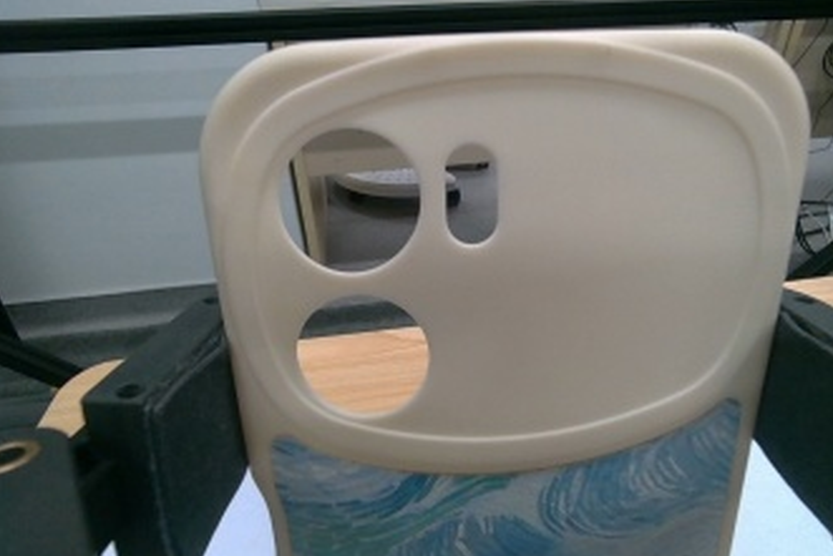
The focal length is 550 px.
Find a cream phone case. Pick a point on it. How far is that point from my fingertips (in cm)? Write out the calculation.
Where the fingertips would meet: pixel (490, 312), depth ≈ 11.4 cm
Cream phone case: pixel (539, 250), depth ≈ 7.2 cm
Ahead = object depth − fingertip depth = 7.2 − 11.4 = -4.2 cm
Right of the fingertips ≈ 0.3 cm
Down from the fingertips ≈ -1.1 cm
Distance = √(ahead² + right² + down²) = √((-4.2)² + 0.3² + (-1.1)²) = 4.4 cm
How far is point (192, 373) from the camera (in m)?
0.07
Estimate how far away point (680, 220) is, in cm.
7.2
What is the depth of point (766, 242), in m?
0.07
